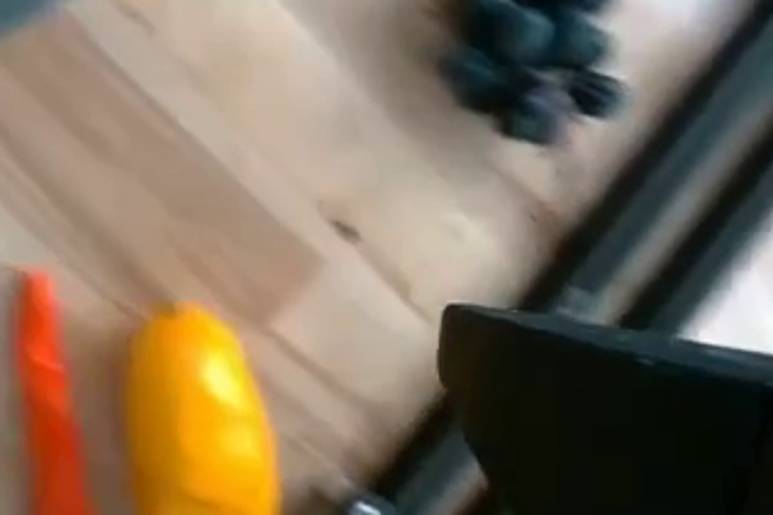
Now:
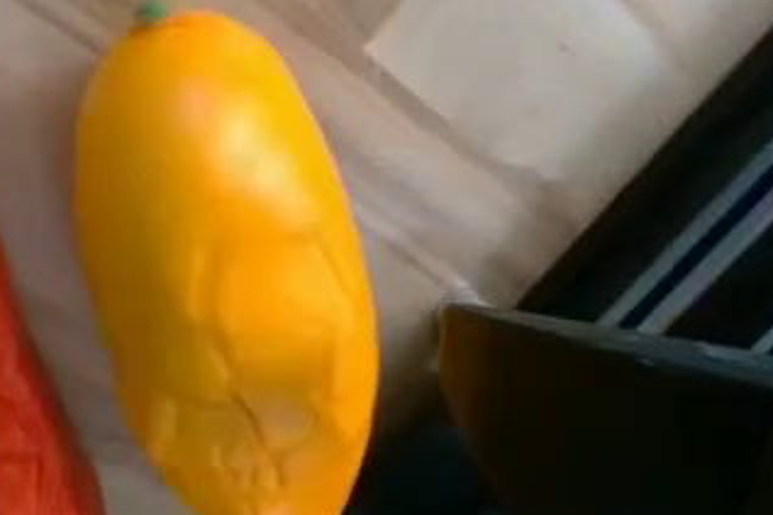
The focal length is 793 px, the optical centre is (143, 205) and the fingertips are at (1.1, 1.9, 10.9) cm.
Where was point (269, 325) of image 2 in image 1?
[228, 464]
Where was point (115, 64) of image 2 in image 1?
[155, 330]
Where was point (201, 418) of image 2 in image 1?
out of view
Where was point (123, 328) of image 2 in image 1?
[152, 471]
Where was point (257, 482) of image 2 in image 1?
out of view
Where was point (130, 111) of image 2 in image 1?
[161, 353]
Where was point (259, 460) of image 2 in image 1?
out of view
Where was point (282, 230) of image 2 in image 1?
[234, 416]
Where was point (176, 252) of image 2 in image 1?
[184, 427]
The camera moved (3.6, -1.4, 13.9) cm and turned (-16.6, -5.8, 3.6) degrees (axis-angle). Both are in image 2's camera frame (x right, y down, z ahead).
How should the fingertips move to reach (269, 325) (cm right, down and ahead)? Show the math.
Match in image 1: (228, 464)
Lens distortion: small
With the camera's turn undone = (228, 464) rotated by (16.6, 5.8, -3.6) degrees = (313, 220)
Shift in y = 220 - 325 = -105 px
Pixels from centre = 220 - 205 = 15 px
Depth = (focal length · move down - pixels from centre · move ahead) / shift = (793 · (-1.4) - 15 · 13.9) / (-105) = (-1110.2 - 208.5) / (-105) = -1318.7 / (-105) = 12.6 cm
Right of the camera = (x - centre x) · depth / focal length = (269 - 143) · 12.6 / 793 = 2.0 cm
Down from the camera = (y - centre y) · depth / focal length = (325 - 205) · 12.6 / 793 = 1.9 cm
From the fingertips = (right, down, depth) - fingertips = (2.0, 1.9, 12.6) - (1.1, 1.9, 10.9) = (0.9, 0.0, 1.7) cm
Would closing now pinch that exact spot? no
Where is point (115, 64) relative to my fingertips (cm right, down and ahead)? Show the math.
Match in image 1: (155, 330)
Lens distortion: small
With the camera's turn undone = (155, 330) rotated by (16.6, 5.8, -3.6) degrees = (237, 95)
Shift in x = 237 - 115 = 122 px
Pixels from centre = 237 - 143 = 94 px
Depth = (focal length · move right - pixels from centre · move ahead) / shift = (793 · 3.6 - 94 · 13.9) / 122 = (2854.8 - 1306.6) / 122 = 1548.2 / 122 = 12.7 cm
Right of the camera = (x - centre x) · depth / focal length = (115 - 143) · 12.7 / 793 = -0.4 cm
Down from the camera = (y - centre y) · depth / focal length = (64 - 205) · 12.7 / 793 = -2.3 cm
From the fingertips = (right, down, depth) - fingertips = (-0.4, -2.3, 12.7) - (1.1, 1.9, 10.9) = (-1.5, -4.2, 1.8) cm
Would closing now pinch that exact spot? no
